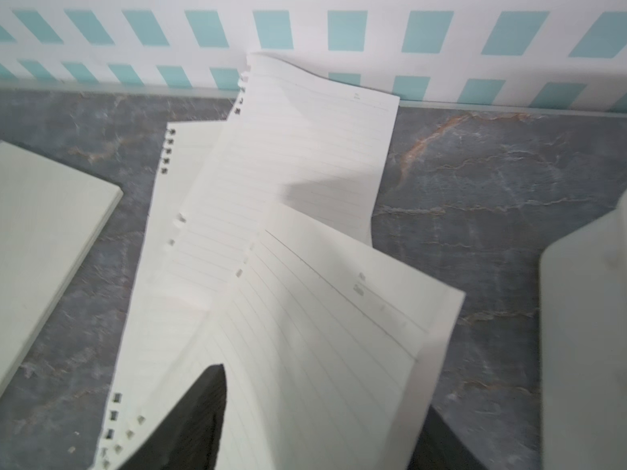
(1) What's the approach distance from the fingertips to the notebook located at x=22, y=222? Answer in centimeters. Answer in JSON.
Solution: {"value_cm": 15.3}
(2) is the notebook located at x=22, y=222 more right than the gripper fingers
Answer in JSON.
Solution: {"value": false}
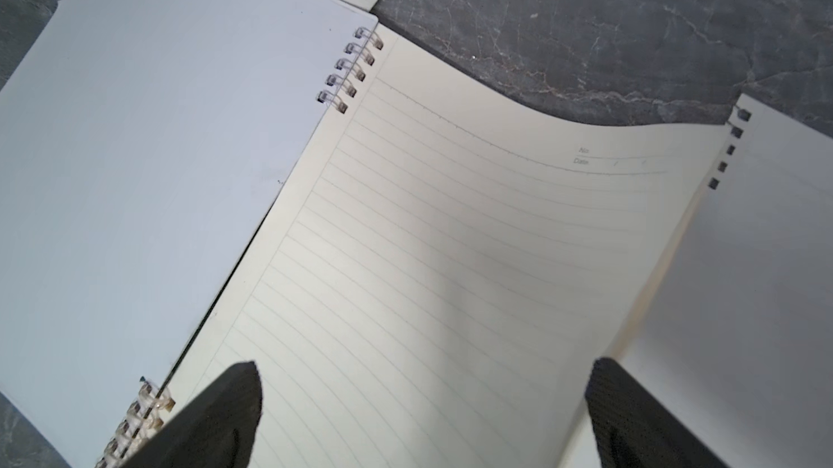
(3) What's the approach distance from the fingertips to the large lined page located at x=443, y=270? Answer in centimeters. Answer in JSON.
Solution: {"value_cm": 9.1}
